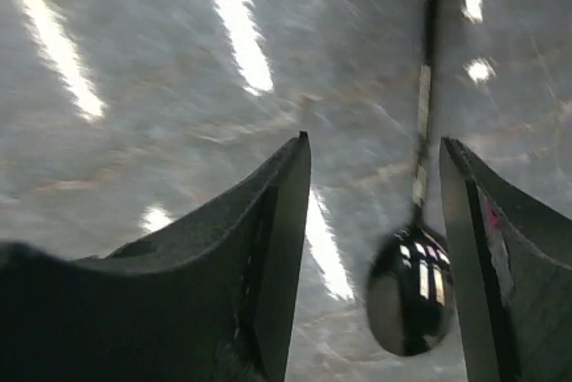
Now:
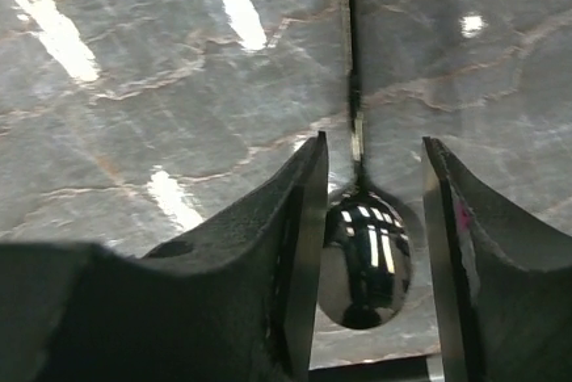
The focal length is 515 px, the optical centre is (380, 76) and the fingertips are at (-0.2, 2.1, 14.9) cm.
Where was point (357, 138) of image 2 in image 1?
[418, 184]
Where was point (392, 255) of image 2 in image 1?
[443, 288]
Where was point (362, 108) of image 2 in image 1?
[427, 158]
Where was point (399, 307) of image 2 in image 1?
[445, 333]
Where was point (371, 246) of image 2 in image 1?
[422, 278]
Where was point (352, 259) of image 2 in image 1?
[405, 289]
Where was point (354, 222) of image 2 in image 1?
[411, 256]
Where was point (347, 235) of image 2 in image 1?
[402, 267]
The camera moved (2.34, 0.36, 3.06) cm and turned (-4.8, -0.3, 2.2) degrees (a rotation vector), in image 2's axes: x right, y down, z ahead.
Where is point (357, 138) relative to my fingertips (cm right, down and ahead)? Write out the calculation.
In image 1: (418, 184)
Lens distortion: small
Corrected for the turn = (418, 184) rotated by (4.8, 0.3, -2.2) degrees = (423, 138)
Parallax in x = 423 - 357 = 66 px
Pixels from centre = 423 - 380 = 43 px
Depth = (focal length × move right - pixels from centre × move ahead) / parallax = (515 × 2.34 - 43 × 3.06) / 66 = (1205.1 - 131.58) / 66 = 1073.52 / 66 = 16.3 cm
Right of the camera = (x - centre x) × depth / focal length = (357 - 380) × 16.3 / 515 = -0.7 cm
Down from the camera = (y - centre y) × depth / focal length = (138 - 76) × 16.3 / 515 = 2.0 cm
Offset = (right, down, depth) - fingertips = (-0.7, 2.0, 16.3) - (-0.2, 2.1, 14.9) = (-0.5, -0.1, 1.4) cm
Between the fingers? maybe
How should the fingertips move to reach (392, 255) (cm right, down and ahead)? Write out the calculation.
In image 1: (443, 288)
Lens distortion: small
Corrected for the turn = (443, 288) rotated by (4.8, 0.3, -2.2) degrees = (451, 237)
Parallax in x = 451 - 392 = 59 px
Pixels from centre = 451 - 380 = 71 px
Depth = (focal length × move right - pixels from centre × move ahead) / parallax = (515 × 2.34 - 71 × 3.06) / 59 = (1205.1 - 217.26) / 59 = 987.84 / 59 = 16.7 cm
Right of the camera = (x - centre x) × depth / focal length = (392 - 380) × 16.7 / 515 = 0.4 cm
Down from the camera = (y - centre y) × depth / focal length = (255 - 76) × 16.7 / 515 = 5.8 cm
Offset = (right, down, depth) - fingertips = (0.4, 5.8, 16.7) - (-0.2, 2.1, 14.9) = (0.6, 3.7, 1.8) cm
Between the fingers? no
